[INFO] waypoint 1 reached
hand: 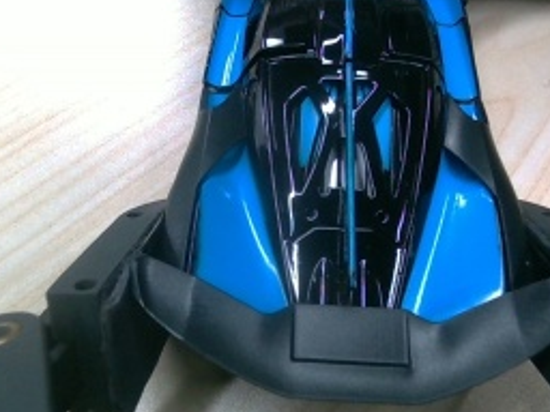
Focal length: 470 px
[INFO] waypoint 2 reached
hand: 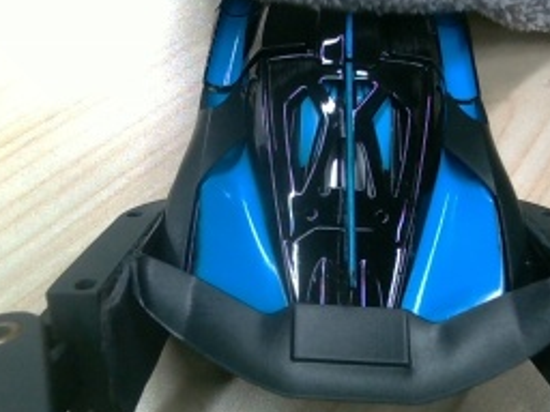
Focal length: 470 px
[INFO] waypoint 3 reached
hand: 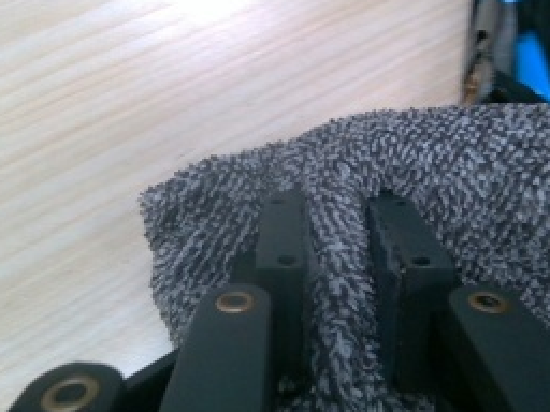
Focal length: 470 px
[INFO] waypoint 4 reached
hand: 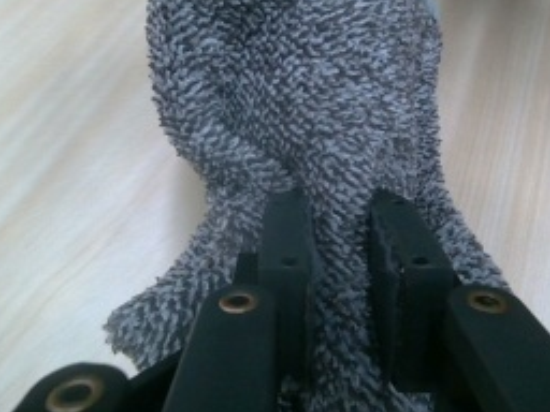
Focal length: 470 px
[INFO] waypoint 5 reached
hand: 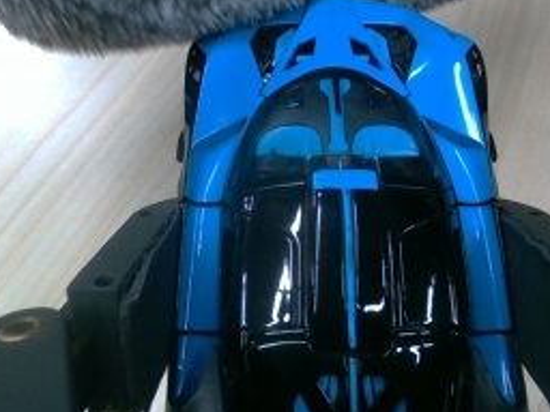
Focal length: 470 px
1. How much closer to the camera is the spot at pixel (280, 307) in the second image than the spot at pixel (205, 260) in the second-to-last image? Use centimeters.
2.3
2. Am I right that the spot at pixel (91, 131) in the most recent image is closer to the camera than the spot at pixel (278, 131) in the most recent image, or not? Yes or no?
no
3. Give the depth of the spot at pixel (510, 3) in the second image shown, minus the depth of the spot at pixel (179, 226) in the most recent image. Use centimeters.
2.9
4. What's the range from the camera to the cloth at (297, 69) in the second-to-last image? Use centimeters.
8.9
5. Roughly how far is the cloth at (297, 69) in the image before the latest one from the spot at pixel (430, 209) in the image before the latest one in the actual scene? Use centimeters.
3.9
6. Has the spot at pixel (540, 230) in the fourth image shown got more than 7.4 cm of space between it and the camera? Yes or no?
yes
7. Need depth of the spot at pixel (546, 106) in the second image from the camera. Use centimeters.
13.0
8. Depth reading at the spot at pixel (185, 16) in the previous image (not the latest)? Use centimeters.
8.9
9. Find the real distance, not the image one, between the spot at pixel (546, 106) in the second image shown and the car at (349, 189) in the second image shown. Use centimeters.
9.0
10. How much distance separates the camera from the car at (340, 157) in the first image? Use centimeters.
7.7
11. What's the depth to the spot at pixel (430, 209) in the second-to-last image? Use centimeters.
9.6
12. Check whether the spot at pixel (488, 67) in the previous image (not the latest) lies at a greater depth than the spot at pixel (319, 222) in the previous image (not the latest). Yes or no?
yes
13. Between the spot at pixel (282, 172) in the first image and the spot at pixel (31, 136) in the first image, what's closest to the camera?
spot at pixel (282, 172) in the first image
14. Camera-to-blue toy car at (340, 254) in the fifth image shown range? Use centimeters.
7.2
